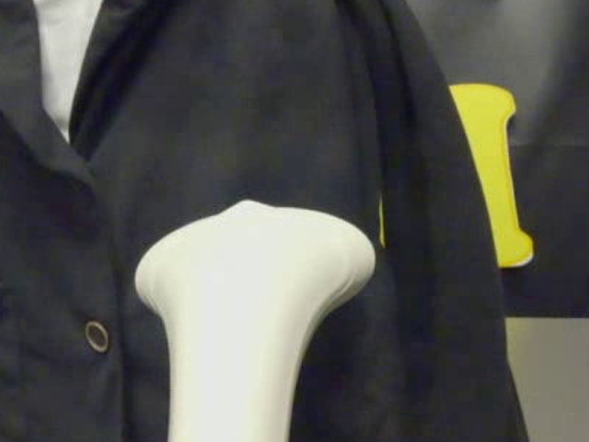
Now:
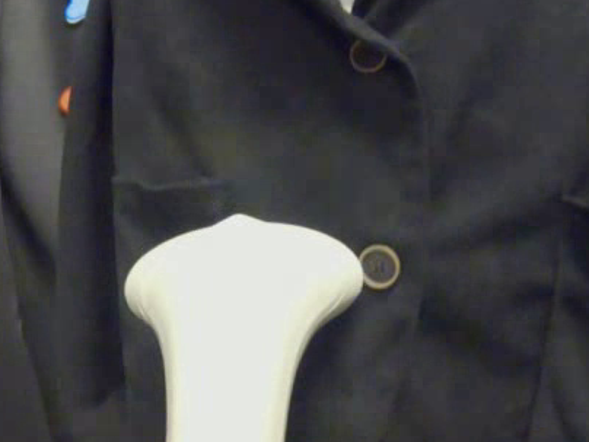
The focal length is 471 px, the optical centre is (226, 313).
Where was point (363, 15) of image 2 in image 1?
[75, 132]
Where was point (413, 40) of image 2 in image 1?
[104, 156]
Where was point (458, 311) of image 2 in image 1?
[153, 367]
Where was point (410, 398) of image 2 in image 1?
[141, 433]
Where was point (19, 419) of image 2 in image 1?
out of view
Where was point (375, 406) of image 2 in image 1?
[116, 439]
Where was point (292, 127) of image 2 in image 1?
[37, 243]
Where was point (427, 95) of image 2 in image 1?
[112, 203]
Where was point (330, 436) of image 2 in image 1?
out of view
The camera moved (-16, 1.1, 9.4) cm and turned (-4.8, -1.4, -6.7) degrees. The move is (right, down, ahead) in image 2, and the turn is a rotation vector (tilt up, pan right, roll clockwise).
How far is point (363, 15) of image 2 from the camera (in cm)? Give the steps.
Match in image 1: (75, 132)
Lens distortion: too large to triangulate
Depth ≈ 20.3 cm
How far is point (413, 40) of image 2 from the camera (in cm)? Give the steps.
Match in image 1: (104, 156)
Lens distortion: too large to triangulate
Depth ≈ 19.5 cm
